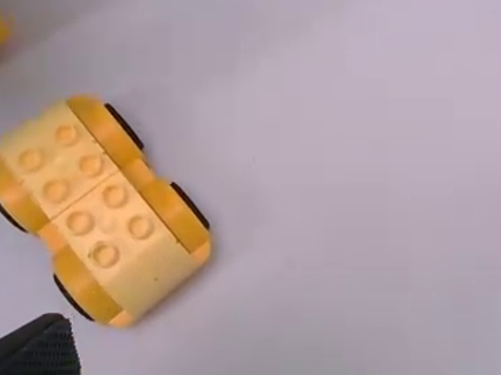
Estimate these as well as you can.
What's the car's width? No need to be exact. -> 5 cm.
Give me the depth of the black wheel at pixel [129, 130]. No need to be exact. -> 24 cm.
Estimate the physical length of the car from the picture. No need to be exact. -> 9 cm.
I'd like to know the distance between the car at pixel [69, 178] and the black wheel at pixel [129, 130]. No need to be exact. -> 4 cm.
